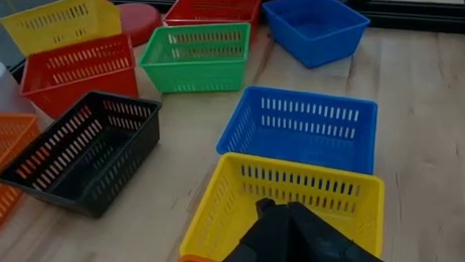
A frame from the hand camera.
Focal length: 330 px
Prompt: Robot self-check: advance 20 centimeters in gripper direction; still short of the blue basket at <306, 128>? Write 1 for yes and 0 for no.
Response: 1

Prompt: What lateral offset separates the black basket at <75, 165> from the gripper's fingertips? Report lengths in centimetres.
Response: Left 24.5 centimeters.

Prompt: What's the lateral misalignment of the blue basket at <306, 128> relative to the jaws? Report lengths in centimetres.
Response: Right 4.6 centimeters.

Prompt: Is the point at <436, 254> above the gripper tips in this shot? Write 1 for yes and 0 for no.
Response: 0.

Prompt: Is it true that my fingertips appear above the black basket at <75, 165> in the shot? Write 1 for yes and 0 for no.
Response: 0.

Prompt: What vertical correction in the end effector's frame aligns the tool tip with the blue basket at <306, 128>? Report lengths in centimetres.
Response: Down 4.4 centimeters.

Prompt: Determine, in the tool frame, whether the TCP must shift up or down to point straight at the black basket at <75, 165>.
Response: Down.

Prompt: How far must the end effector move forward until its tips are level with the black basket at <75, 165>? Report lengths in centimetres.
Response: ~28.7 centimeters.

